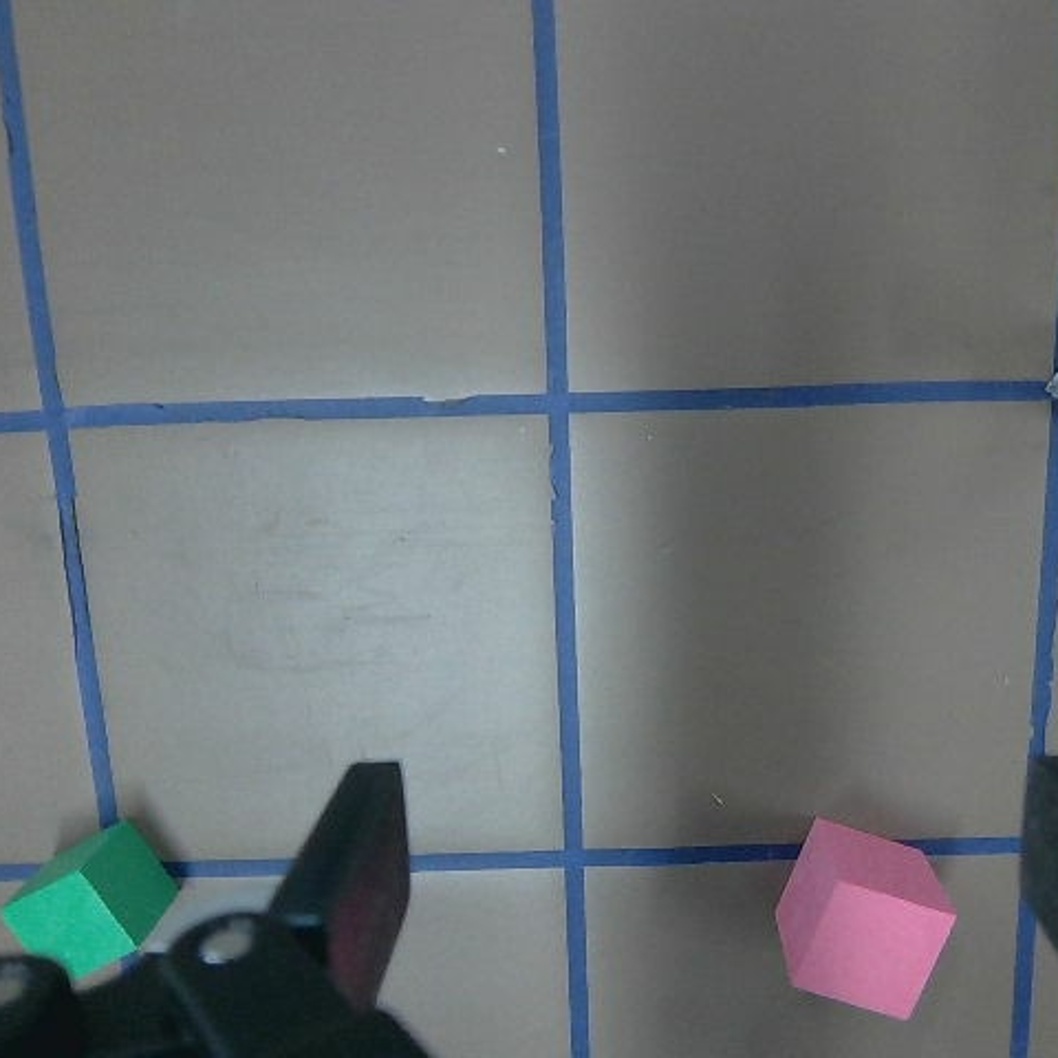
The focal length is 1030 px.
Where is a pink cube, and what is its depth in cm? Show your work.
Pixel: (865, 909)
Opposite edges: (784, 894), (943, 947)
Apparent size = √((943 − 784)² + (947 − 894)²) = 168 px
Real size ≈ 8.1 cm
Distance from the camera = focal length × real size / apparent size = 1030 × 8.1 / 168 = 49.7 cm
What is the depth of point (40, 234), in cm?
47.0
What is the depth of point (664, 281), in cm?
47.7
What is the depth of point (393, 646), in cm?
51.3
